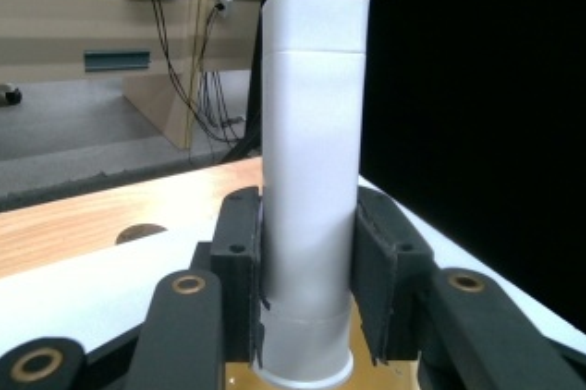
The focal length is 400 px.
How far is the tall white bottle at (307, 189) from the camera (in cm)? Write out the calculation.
True span ≈ 2.1 cm
Edge pixels: (264, 189), (356, 191)
Span in pixels = √((356 - 264)² + (191 - 189)²) = 92 px
Depth = focal length × true span / span in pixels = 400 × 2.1 / 92 = 9.1 cm
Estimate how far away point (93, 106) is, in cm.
181.1
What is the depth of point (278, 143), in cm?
8.7
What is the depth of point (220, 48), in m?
1.47
